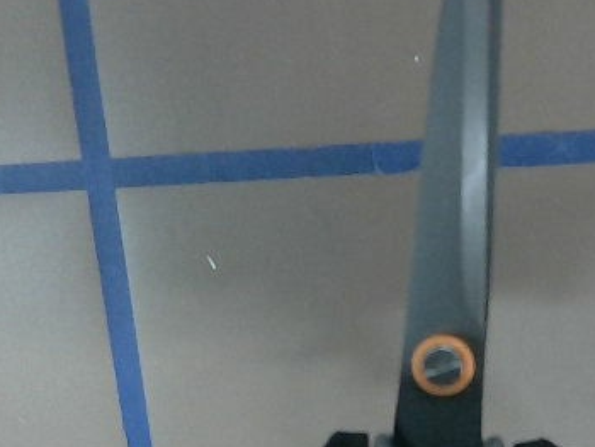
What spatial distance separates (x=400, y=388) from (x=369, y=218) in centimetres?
11.0

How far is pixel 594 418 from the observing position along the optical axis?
0.767ft

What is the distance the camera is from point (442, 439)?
0.438ft

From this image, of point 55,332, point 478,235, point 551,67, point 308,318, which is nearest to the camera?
point 478,235

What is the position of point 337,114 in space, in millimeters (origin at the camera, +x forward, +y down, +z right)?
(240, -33, 12)

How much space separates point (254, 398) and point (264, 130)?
8.7 cm

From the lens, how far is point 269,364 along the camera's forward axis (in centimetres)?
25.5

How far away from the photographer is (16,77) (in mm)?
262

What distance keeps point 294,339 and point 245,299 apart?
0.020m

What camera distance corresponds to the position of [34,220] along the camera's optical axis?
10.50 inches

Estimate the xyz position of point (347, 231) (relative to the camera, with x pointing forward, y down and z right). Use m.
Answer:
(0.244, 0.003, 0.016)

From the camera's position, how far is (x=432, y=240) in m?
0.139

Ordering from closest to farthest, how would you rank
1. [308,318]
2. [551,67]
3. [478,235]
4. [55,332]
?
1. [478,235]
2. [551,67]
3. [308,318]
4. [55,332]

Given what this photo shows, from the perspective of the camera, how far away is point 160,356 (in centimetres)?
26.3

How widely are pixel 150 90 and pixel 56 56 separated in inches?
1.25

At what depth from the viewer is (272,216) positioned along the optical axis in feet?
0.817

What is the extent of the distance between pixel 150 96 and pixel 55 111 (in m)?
0.032

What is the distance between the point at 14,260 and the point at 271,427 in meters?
0.101

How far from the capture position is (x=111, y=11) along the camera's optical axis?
0.826 ft

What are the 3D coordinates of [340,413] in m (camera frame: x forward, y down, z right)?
(0.252, 0.062, 0.014)

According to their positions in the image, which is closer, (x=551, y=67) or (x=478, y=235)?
(x=478, y=235)

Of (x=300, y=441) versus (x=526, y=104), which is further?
(x=300, y=441)

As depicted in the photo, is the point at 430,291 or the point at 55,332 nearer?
the point at 430,291
